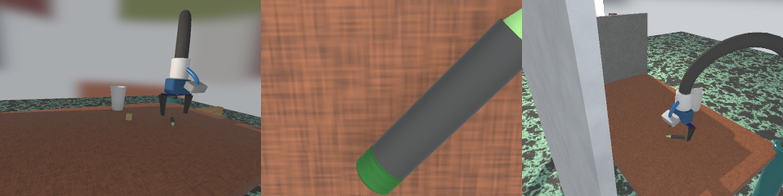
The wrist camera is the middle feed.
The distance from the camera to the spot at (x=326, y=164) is 6.0 in.
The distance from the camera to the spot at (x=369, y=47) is 5.3 in.
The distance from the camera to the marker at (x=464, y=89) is 4.9 in.
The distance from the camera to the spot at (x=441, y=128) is 5.1 in.
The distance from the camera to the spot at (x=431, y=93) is 5.2 in.
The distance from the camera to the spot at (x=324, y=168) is 6.1 in.
